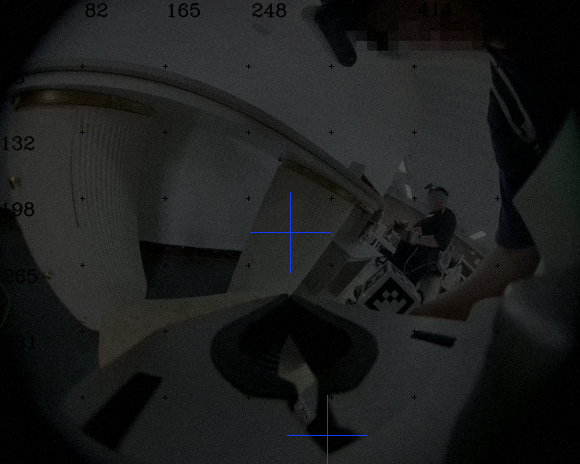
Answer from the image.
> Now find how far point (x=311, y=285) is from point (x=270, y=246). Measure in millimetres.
991 mm
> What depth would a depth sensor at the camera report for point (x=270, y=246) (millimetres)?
429 mm
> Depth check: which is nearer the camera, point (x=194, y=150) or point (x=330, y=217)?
point (x=330, y=217)
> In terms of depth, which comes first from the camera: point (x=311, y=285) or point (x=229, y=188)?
point (x=229, y=188)
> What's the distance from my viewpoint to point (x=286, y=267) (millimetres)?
456 mm
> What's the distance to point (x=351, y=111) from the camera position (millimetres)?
720 mm
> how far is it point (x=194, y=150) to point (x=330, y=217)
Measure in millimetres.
650 mm
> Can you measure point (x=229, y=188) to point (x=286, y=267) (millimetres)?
527 mm
